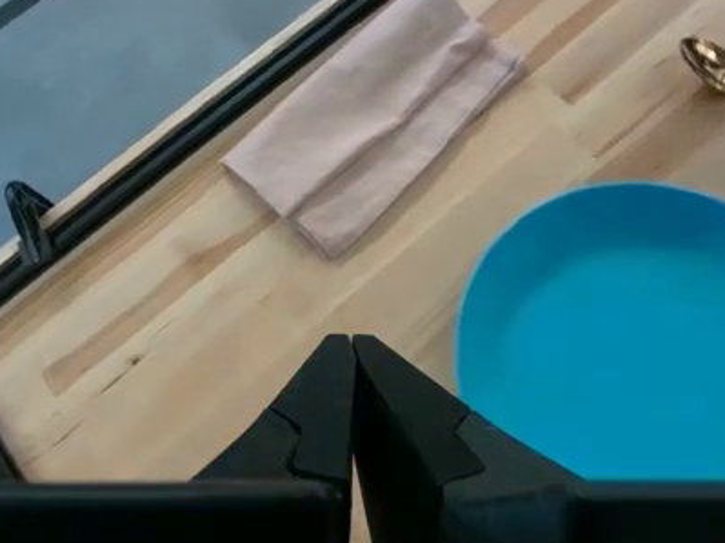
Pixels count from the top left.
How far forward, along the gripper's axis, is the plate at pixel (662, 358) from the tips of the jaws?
10.5in forward.

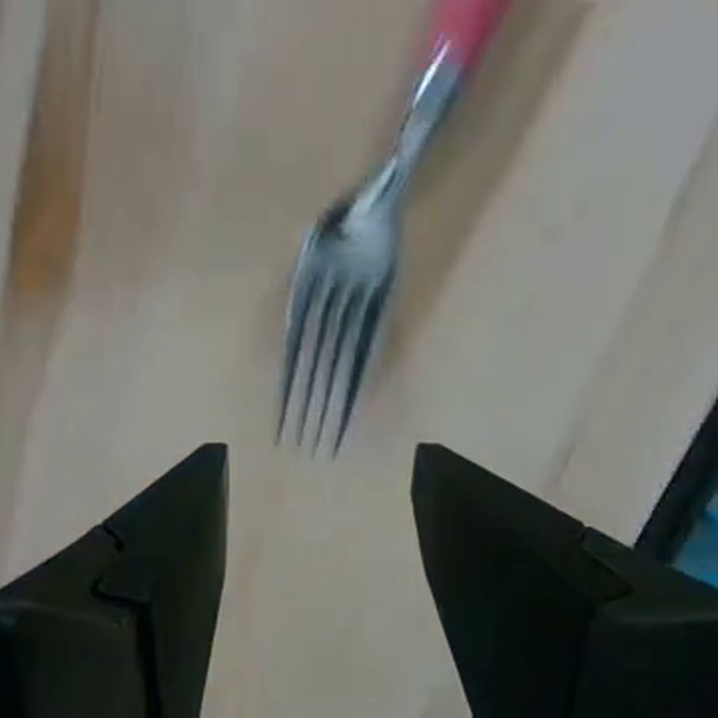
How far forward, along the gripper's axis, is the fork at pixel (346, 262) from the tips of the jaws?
3.2in forward.

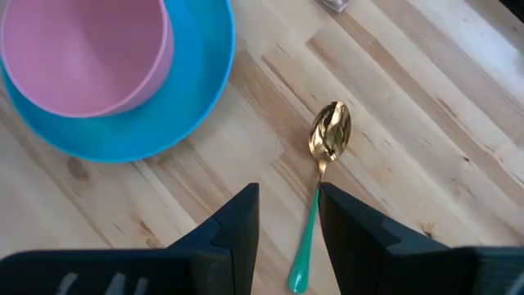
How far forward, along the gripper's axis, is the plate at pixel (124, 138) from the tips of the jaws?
7.3in forward.

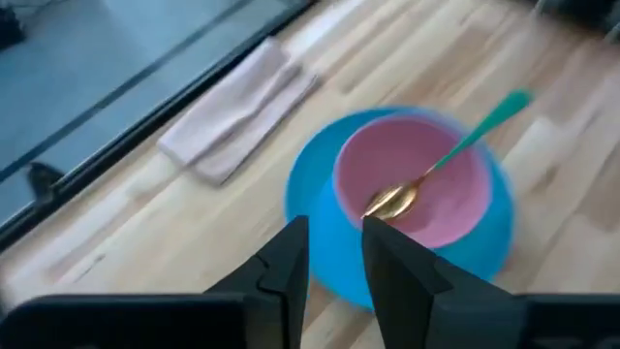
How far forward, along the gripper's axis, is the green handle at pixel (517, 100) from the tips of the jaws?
7.8in forward.

